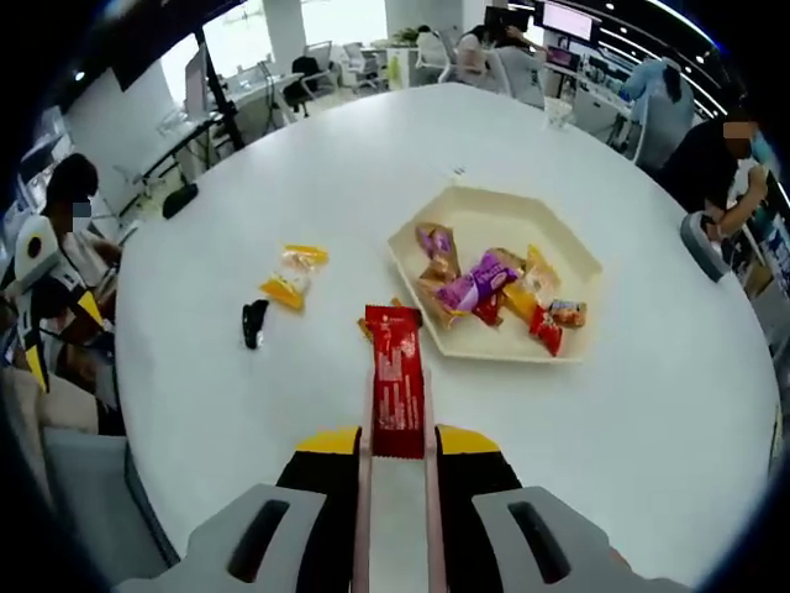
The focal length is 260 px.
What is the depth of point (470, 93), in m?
0.613
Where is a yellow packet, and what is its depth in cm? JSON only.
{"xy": [286, 284], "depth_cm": 22.8}
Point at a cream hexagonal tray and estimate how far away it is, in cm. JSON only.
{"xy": [486, 219], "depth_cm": 27.9}
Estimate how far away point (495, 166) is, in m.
0.352
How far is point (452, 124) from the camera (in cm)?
44.7
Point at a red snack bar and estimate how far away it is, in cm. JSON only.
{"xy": [399, 395], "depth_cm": 12.1}
